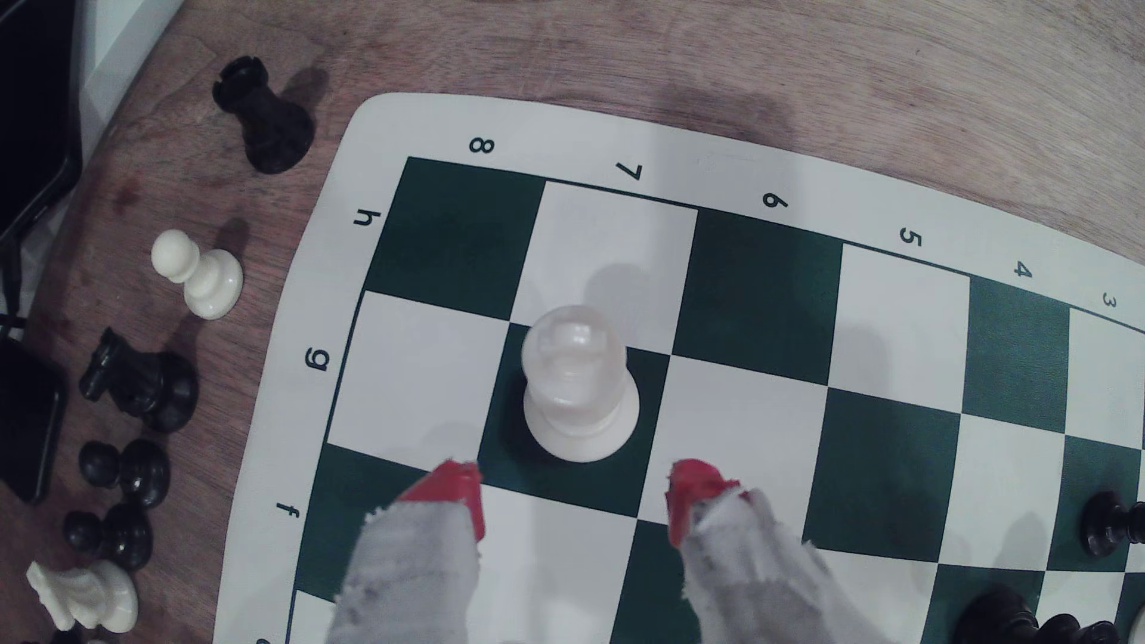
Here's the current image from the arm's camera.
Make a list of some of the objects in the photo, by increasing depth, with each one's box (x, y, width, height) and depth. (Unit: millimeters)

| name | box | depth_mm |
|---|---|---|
| white chess pawn | [26, 560, 112, 73] | 134 |
| black chess piece | [1081, 491, 64, 67] | 141 |
| black chess piece | [64, 503, 89, 68] | 144 |
| black chess piece | [79, 439, 92, 70] | 149 |
| black chess piece | [79, 327, 120, 106] | 150 |
| green and white chessboard | [215, 94, 930, 550] | 161 |
| white chess pawn | [151, 229, 92, 91] | 162 |
| black chess piece | [212, 56, 103, 118] | 168 |

